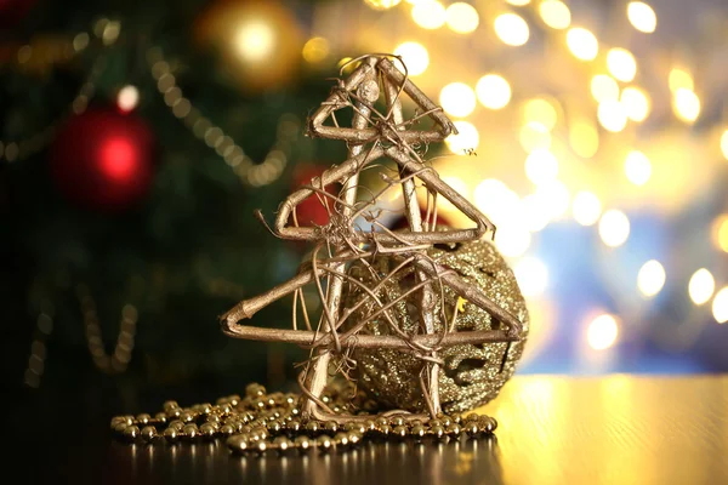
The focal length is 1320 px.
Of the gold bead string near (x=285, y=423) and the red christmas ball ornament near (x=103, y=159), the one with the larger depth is the red christmas ball ornament.
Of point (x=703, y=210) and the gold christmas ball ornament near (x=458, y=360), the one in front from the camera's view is the gold christmas ball ornament near (x=458, y=360).
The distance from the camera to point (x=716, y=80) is 43 inches.
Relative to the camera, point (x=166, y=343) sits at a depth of 38 inches.
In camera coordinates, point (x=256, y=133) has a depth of 37 inches.
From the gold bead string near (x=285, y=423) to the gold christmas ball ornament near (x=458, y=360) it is 3 inches.
